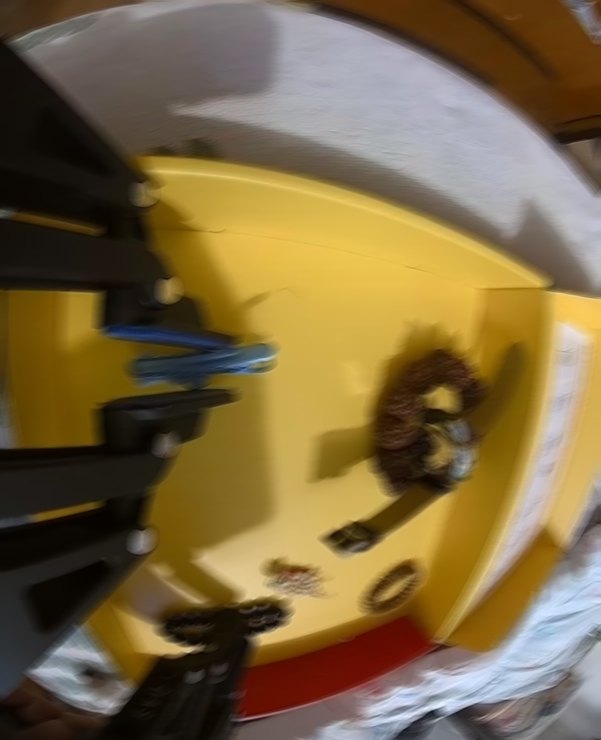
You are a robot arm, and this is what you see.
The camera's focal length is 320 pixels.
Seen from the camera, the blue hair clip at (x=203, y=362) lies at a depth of 11 cm.
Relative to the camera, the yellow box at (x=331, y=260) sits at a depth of 14 cm.
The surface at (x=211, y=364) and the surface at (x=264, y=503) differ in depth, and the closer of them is the surface at (x=211, y=364).
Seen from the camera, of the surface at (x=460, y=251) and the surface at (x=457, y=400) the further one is the surface at (x=457, y=400).
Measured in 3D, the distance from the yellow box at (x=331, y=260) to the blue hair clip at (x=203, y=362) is 8 cm.
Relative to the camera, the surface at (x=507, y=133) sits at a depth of 17 cm.
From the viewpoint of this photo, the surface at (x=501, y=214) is 17 cm away.
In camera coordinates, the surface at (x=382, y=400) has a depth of 17 cm.
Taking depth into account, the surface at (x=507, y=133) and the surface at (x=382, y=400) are 26 cm apart.
